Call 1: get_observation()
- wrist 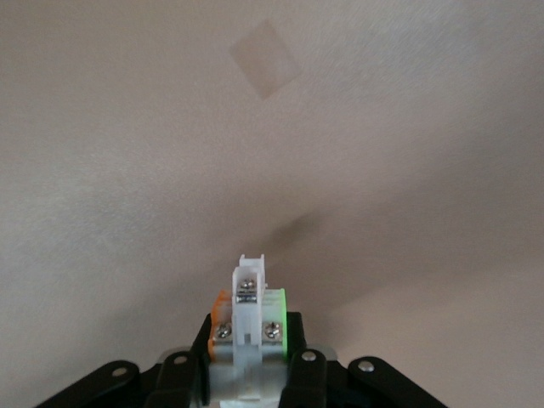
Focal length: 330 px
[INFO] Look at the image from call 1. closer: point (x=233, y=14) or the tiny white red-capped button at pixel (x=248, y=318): The tiny white red-capped button at pixel (x=248, y=318).
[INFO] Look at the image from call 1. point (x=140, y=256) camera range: 17.6 centimetres.
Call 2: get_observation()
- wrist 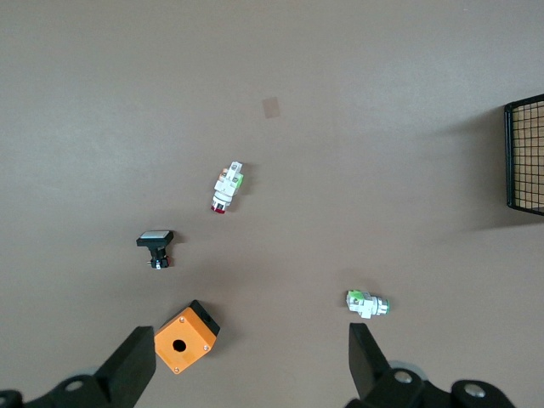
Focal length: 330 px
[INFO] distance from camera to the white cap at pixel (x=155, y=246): 51.8 centimetres.
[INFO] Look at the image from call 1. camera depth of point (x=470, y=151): 16.3 centimetres.
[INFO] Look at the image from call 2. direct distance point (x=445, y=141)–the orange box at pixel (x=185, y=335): 49.5 centimetres.
